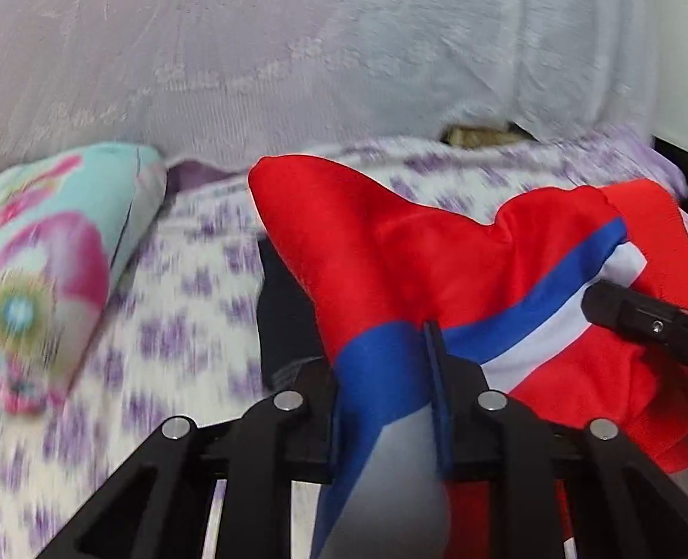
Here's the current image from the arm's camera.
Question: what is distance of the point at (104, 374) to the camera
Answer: 0.299 meters.

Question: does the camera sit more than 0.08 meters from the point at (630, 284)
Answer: Yes.

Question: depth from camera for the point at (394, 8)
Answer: 0.423 meters.

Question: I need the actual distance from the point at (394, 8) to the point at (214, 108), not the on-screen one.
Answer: 0.317 meters.

